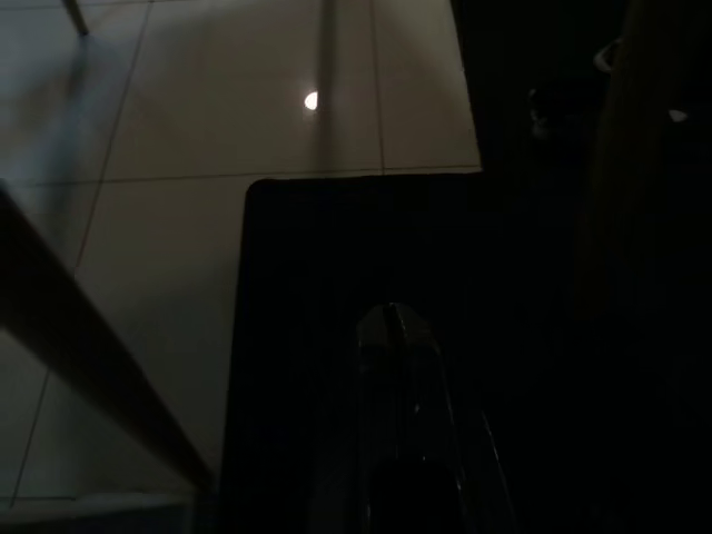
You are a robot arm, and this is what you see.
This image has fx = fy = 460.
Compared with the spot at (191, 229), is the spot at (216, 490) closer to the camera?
yes
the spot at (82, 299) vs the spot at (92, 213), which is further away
the spot at (92, 213)
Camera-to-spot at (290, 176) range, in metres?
about 0.928 m
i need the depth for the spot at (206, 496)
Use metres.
about 0.661 m
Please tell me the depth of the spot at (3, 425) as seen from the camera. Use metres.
about 0.757 m
